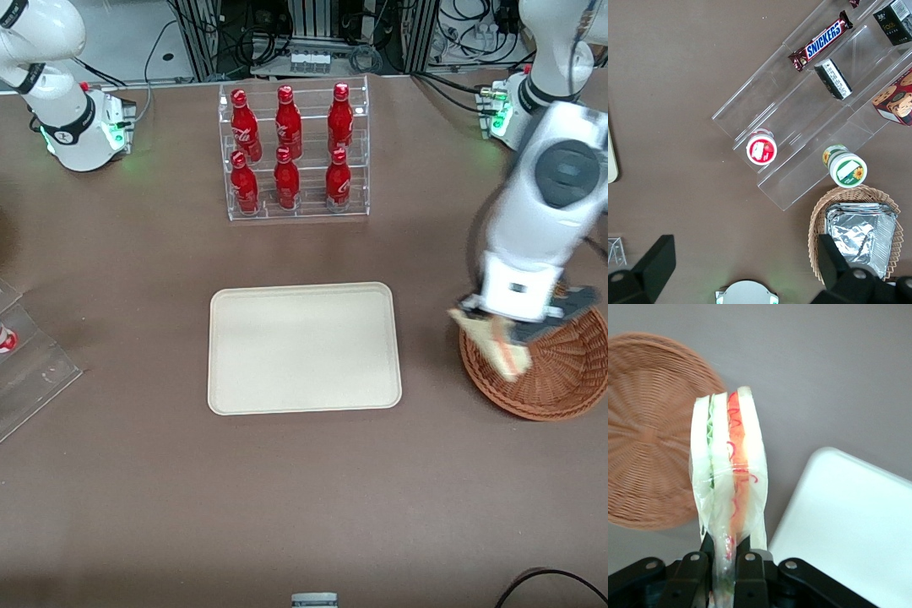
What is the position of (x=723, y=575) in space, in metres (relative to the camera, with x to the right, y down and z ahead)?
(-0.018, 0.059, 0.120)

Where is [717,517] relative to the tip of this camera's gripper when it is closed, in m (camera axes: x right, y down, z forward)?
(-0.003, -0.022, -0.034)

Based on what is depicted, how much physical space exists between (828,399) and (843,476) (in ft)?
0.429

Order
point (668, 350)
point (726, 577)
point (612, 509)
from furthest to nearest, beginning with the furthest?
point (612, 509) → point (668, 350) → point (726, 577)

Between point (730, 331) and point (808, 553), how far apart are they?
0.397 metres

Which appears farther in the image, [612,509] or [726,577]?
[612,509]

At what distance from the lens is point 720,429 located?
14.2 centimetres

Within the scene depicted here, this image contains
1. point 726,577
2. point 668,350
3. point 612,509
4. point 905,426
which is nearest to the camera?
point 726,577

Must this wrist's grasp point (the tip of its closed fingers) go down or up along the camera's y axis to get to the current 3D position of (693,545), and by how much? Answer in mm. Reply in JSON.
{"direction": "down", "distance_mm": 106}

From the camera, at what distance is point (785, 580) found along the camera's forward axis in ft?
0.340

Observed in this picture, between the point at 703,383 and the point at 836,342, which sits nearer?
the point at 703,383

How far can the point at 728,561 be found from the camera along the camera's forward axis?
4.83 inches

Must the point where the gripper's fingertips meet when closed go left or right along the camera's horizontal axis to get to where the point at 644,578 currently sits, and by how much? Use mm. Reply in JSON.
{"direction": "left", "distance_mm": 28}

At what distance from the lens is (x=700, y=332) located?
39.4cm

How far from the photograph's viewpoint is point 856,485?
42.0 centimetres

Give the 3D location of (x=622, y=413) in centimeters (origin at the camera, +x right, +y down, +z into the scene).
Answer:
(-22.7, -7.1, 39.4)

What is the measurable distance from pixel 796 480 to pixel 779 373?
7.09 inches

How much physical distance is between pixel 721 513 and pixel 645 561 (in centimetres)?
4.1

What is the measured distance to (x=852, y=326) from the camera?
1.296 ft

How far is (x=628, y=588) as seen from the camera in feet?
0.303

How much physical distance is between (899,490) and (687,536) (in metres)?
0.373

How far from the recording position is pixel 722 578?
11.9cm

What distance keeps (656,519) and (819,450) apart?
287 mm

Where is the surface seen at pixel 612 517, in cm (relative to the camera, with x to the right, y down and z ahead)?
(-23.0, 9.7, 37.0)

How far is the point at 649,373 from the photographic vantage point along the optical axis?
38.7 cm

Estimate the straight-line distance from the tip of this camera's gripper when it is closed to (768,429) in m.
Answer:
0.270

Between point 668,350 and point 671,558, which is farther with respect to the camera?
point 671,558
